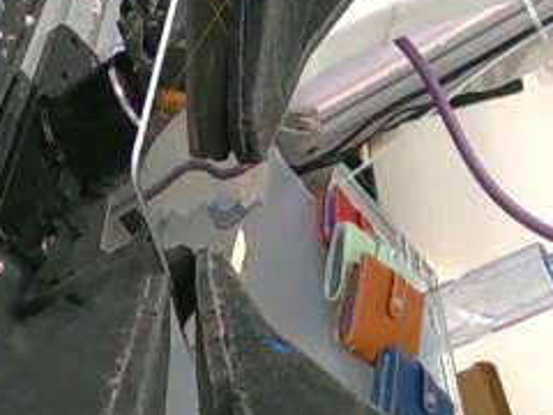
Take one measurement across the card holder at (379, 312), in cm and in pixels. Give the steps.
Actual size ≈ 8.3 cm
Opposite edges: (373, 363), (387, 268)
Apparent size = √((387 - 373)² + (363 - 268)²) = 96 px
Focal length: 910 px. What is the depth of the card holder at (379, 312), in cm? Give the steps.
Depth = focal length · actual size / apparent size = 910 · 8.3 / 96 = 78.7 cm
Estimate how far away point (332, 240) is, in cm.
78.4
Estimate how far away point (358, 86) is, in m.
0.82
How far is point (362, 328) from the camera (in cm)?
72.2
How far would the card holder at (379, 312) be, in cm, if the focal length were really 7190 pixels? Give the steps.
Depth = focal length · actual size / apparent size = 7190 · 8.3 / 96 = 621.6 cm
